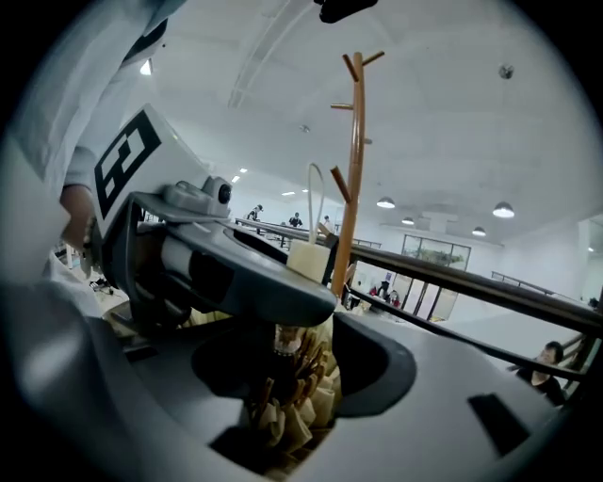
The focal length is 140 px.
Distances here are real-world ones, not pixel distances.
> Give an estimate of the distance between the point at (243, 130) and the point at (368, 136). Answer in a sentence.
The segment joining the point at (243, 130) and the point at (368, 136) has a length of 2.91 m.
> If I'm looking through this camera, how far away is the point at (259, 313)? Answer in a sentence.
The point at (259, 313) has a depth from the camera of 0.09 m.
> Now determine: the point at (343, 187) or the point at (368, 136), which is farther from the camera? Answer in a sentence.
Ranking the point at (343, 187) and the point at (368, 136) by depth, the farther comes out as the point at (368, 136).
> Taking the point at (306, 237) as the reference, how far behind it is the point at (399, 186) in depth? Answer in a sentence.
Taking the point at (306, 237) as the reference, the point at (399, 186) is farther away by 3.10 m.
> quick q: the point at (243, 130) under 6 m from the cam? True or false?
true
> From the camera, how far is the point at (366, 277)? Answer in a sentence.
In camera coordinates, the point at (366, 277) has a depth of 6.83 m.
